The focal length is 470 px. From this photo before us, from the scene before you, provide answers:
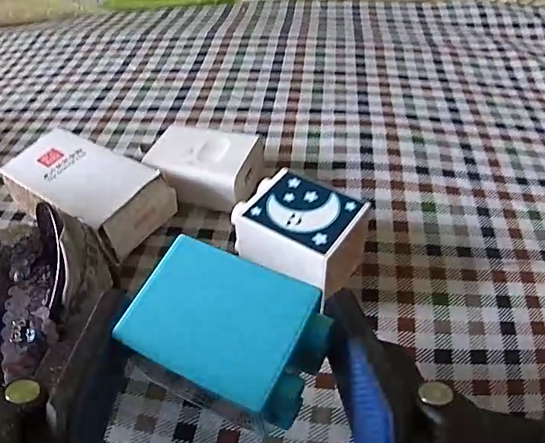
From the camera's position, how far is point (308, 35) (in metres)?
0.327

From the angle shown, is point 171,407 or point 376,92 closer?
point 171,407

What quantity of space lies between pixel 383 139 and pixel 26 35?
340mm

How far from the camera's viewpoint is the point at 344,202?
6.48 inches

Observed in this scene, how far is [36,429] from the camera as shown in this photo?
0.067 meters

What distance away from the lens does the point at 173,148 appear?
20.6cm

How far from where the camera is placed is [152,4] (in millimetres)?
387

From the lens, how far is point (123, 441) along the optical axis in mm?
133

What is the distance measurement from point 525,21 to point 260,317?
1.202 feet

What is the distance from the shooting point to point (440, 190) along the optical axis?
0.691 ft

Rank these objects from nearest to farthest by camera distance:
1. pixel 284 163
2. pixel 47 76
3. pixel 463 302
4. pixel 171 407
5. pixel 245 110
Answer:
pixel 171 407
pixel 463 302
pixel 284 163
pixel 245 110
pixel 47 76

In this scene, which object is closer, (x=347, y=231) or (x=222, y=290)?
(x=222, y=290)

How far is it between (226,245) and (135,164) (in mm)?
52

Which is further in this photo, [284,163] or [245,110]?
[245,110]

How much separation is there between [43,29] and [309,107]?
280 millimetres

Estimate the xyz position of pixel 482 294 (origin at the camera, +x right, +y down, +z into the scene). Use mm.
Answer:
(83, 30, 170)

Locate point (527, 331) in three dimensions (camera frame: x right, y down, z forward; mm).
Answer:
(97, 43, 156)

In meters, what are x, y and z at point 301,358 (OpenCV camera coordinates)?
(0.007, 0.030, 0.101)

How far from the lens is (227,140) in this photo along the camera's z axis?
20.9 cm

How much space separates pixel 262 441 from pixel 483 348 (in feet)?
0.274

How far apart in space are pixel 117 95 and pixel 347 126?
149mm

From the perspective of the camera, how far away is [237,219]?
163mm

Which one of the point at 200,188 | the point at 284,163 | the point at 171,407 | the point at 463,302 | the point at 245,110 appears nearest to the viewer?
the point at 171,407
